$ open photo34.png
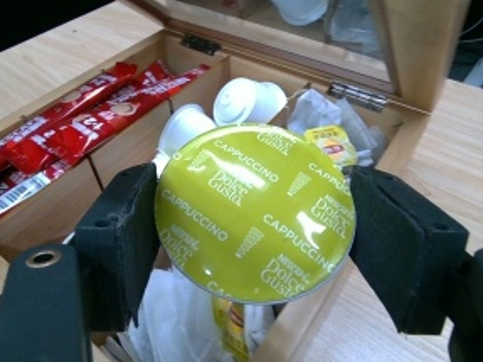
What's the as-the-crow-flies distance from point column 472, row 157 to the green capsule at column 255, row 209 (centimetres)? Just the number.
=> 29.9
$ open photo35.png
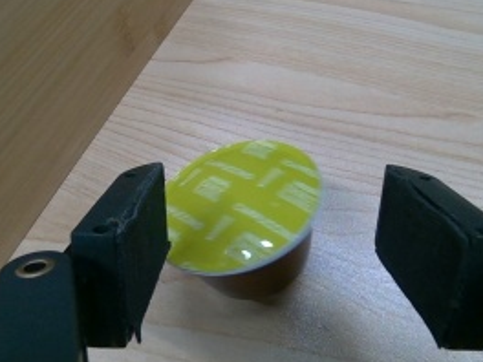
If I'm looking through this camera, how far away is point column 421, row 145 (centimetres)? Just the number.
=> 16.3
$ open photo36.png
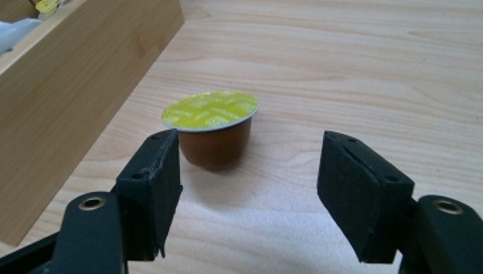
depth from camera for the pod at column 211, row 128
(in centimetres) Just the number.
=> 13.2
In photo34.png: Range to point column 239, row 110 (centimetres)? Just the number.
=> 24.3
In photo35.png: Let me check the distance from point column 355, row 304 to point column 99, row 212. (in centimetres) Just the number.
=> 9.4
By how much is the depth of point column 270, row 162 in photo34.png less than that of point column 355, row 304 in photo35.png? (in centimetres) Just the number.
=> 4.3
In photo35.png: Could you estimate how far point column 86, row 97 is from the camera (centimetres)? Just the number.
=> 16.9
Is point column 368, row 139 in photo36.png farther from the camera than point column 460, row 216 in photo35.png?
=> Yes
